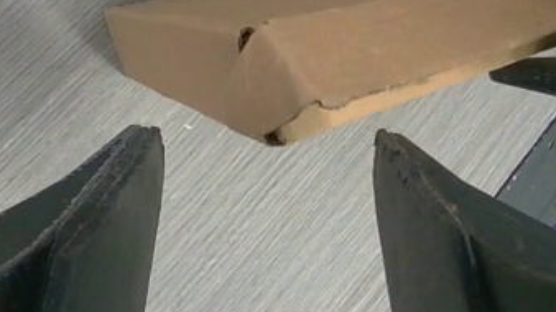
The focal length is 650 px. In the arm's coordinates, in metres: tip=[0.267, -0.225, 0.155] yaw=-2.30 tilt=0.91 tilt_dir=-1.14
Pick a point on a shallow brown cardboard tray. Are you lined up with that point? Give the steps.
Shallow brown cardboard tray: at (288, 55)
Spot straight below the gripper: (169, 105)
Gap right in the picture ~ -0.001 m
Gap up in the picture ~ 0.021 m
Picture right, in the arm's axes = (cos(yaw), sin(yaw)) = (cos(-2.30), sin(-2.30)) = (-0.666, -0.746)
Picture up, in the arm's axes = (-sin(yaw), cos(yaw)) = (0.746, -0.666)
Move = gap right * picture right + gap up * picture up = -0.001 * (-0.666, -0.746) + 0.021 * (0.746, -0.666) = (0.016, -0.013) m
Goal = tip + move = (0.267, -0.225) + (0.016, -0.013) = (0.283, -0.238) m
Length of the move = sqrt(0.016**2 + (-0.013)**2) = 0.021 m
Lined up (within 0.02 m)? 0.021 >= 0.02, so no
